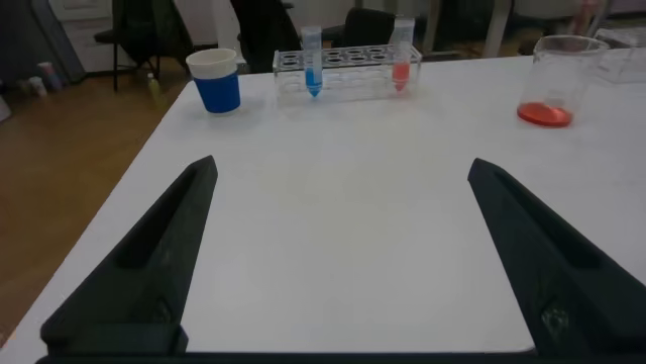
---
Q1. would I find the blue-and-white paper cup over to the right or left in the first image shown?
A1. left

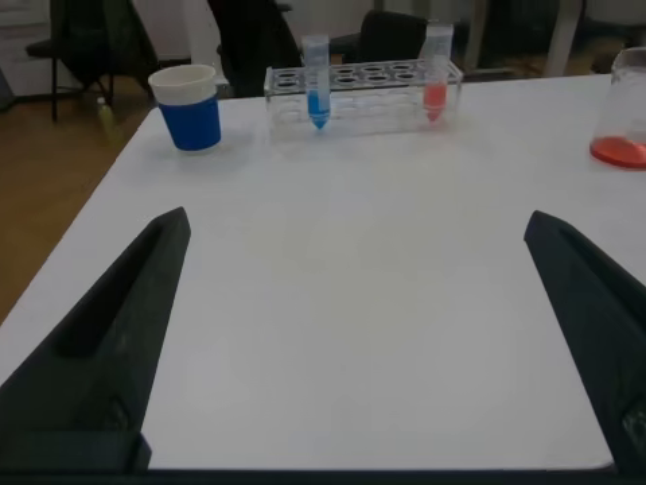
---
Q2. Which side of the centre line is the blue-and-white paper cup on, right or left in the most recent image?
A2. left

